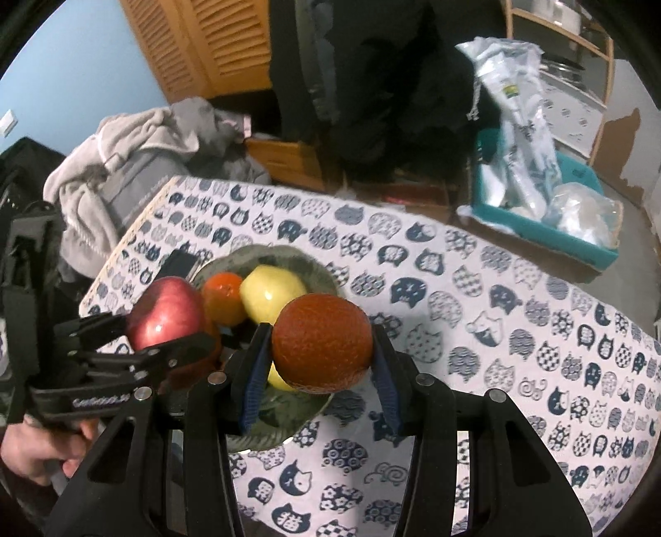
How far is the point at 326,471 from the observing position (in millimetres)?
173

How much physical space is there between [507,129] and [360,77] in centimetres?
27.0

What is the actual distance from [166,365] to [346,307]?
0.359 feet

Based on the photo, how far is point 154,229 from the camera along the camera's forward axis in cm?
44.3

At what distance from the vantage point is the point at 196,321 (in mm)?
161

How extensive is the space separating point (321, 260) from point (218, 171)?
65.0 cm

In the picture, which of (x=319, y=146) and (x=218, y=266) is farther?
(x=319, y=146)

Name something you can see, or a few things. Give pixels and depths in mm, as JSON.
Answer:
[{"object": "cat-print tablecloth", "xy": [516, 321], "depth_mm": 223}]

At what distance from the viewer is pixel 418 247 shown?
0.929ft

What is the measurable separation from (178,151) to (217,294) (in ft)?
1.455

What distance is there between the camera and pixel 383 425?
0.636 feet

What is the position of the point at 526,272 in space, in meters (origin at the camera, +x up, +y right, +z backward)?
(-0.007, 0.251, -0.235)

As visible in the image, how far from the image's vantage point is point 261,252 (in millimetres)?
317

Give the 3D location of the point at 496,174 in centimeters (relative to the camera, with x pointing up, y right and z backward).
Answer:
(18.2, 35.0, -39.0)

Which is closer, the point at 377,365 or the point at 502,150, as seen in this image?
the point at 377,365

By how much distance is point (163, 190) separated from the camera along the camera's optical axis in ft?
1.619

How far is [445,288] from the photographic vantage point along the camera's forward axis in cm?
25.0

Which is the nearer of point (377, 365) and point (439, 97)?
point (377, 365)
